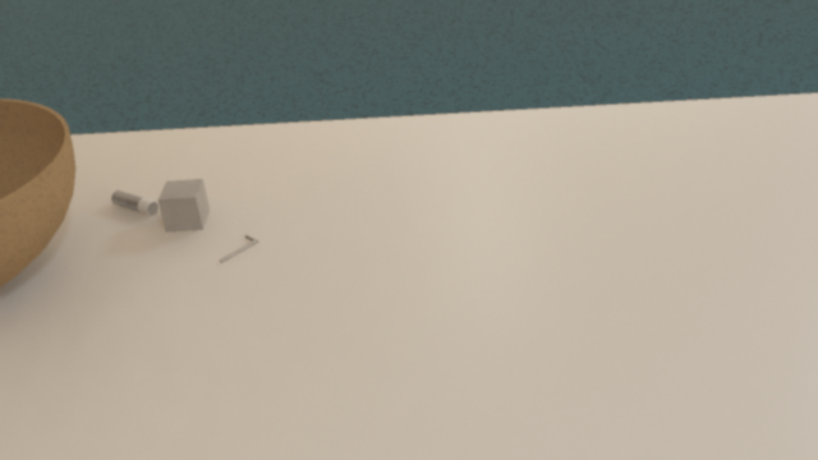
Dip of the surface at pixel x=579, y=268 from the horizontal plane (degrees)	0 degrees
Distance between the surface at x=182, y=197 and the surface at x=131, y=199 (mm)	78 millimetres
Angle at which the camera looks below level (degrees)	32 degrees
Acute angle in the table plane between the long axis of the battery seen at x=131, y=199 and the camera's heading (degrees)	54 degrees
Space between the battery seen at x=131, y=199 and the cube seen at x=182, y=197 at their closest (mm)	15 millimetres
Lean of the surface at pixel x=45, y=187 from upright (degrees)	2 degrees
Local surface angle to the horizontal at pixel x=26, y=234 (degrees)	72 degrees
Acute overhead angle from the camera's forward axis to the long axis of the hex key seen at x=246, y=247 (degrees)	46 degrees
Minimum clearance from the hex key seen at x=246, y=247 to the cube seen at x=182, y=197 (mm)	46 millimetres
